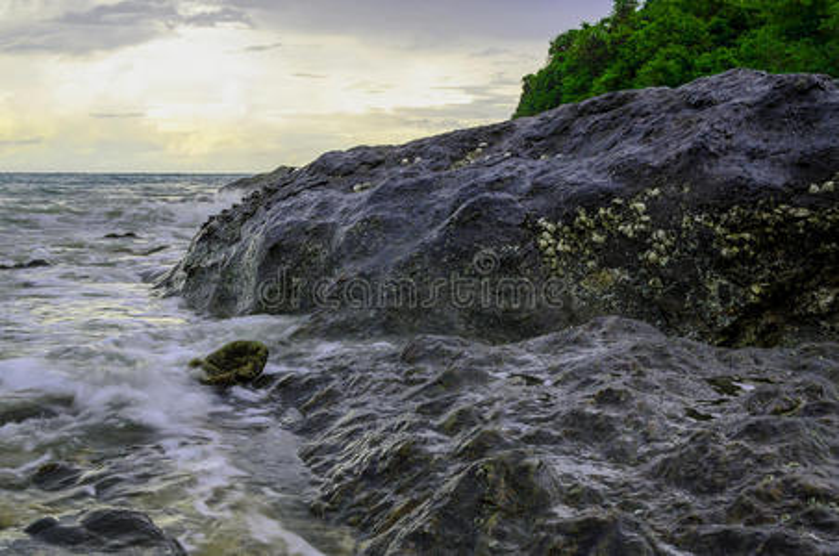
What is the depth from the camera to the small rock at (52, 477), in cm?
253.1
